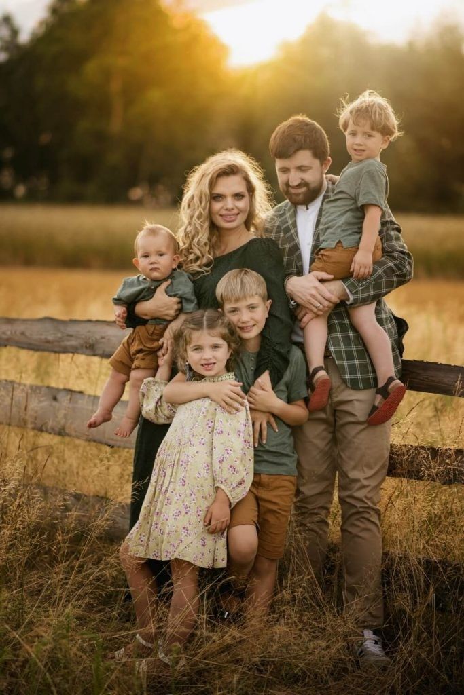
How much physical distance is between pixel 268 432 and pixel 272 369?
0.29 m

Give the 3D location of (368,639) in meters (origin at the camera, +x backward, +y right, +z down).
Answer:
(-3.31, 0.62, 1.33)

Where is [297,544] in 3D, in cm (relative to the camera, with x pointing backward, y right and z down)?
(-364, 33, 98)

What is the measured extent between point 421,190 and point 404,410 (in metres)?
21.7

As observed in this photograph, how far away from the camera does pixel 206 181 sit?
3508 millimetres

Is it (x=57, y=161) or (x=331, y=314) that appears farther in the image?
(x=57, y=161)

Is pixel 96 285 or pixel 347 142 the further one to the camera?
pixel 96 285

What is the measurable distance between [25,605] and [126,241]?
16352 mm

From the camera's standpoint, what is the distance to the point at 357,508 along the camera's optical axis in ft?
11.5

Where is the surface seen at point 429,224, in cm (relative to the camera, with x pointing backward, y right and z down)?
(-1739, 472, -294)

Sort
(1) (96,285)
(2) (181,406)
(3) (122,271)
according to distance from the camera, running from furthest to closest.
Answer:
(3) (122,271) > (1) (96,285) > (2) (181,406)

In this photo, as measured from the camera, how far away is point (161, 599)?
351 cm

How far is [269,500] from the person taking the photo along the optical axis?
3.25m

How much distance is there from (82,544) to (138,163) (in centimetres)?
2791

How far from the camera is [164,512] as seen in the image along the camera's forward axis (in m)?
3.17

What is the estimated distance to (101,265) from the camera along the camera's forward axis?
61.6ft

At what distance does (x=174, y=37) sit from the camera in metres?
30.3

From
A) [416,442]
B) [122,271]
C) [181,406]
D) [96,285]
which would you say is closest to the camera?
[181,406]

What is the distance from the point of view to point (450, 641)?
3250 millimetres

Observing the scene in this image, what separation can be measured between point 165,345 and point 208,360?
377mm

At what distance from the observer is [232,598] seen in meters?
3.38

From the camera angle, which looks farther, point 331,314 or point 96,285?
point 96,285

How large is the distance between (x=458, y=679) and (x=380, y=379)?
132 cm
